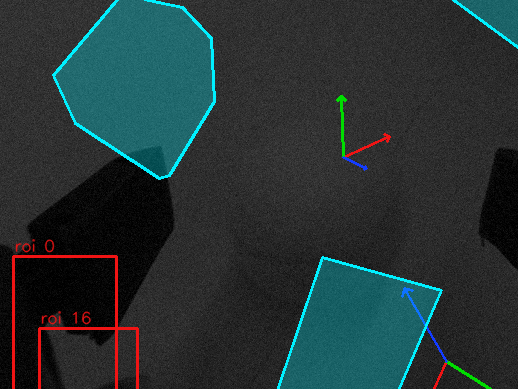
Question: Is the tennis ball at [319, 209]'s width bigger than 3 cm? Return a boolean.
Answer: True

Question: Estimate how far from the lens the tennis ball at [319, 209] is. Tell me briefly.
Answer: 9.9 cm, roughly.

